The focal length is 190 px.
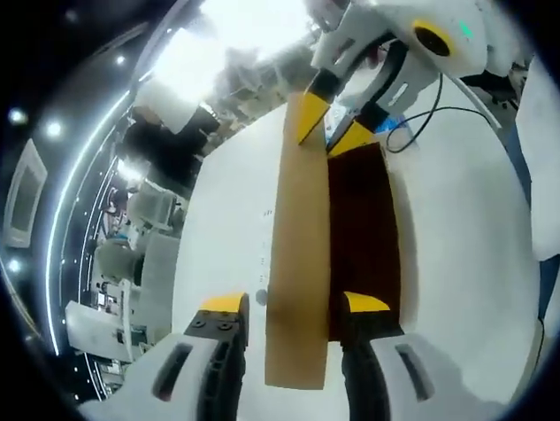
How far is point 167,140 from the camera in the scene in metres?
1.579

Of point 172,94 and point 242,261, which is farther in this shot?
point 172,94

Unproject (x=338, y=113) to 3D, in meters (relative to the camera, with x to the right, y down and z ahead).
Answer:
(0.158, -0.268, 0.452)

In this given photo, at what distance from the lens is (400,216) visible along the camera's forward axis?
0.273 metres

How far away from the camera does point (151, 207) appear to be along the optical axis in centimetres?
183.0

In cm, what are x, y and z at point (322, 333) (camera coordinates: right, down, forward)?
(2.5, 7.5, 9.4)

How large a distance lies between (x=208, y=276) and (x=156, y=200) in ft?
6.153

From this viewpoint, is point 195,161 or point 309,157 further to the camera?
point 195,161

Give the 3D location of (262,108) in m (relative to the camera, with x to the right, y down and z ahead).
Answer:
(-0.264, -1.436, 2.364)

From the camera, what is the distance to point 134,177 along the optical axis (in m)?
1.916

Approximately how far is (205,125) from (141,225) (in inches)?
53.34

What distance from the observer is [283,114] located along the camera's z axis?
2.071ft

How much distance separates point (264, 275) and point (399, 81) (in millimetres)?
419

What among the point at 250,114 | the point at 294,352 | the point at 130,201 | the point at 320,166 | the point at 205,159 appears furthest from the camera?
the point at 250,114

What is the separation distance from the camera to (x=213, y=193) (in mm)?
735

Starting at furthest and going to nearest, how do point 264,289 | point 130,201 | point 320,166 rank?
point 130,201 > point 264,289 > point 320,166

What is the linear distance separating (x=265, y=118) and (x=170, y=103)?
4.200 feet

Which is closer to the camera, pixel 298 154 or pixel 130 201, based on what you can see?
pixel 298 154

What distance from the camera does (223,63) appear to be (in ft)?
6.206

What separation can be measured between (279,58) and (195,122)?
3.808 ft

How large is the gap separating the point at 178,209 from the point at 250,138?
6.109ft

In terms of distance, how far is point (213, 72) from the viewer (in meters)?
1.959

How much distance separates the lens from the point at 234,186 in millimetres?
640
